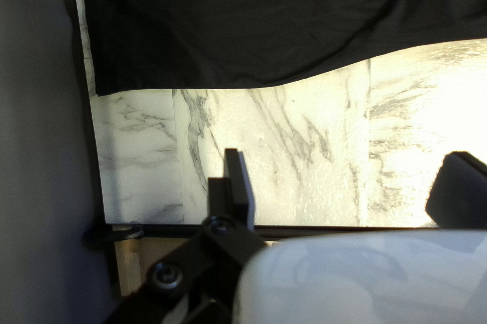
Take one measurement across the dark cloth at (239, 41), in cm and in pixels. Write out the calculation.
Physical size ~ 53.9 cm
Edge pixels: (90, 41), (444, 41)
Size in pixels = 444 - 90 = 354 px
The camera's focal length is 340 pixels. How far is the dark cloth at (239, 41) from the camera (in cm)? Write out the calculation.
Depth = focal length * physical size / size in pixels = 340 * 53.9 / 354 = 51.8 cm
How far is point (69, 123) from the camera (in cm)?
59.1
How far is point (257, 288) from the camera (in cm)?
6.9
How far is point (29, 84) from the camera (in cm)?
50.4
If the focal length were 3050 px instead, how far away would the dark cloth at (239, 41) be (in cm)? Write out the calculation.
Depth = focal length * physical size / size in pixels = 3050 * 53.9 / 354 = 464.4 cm
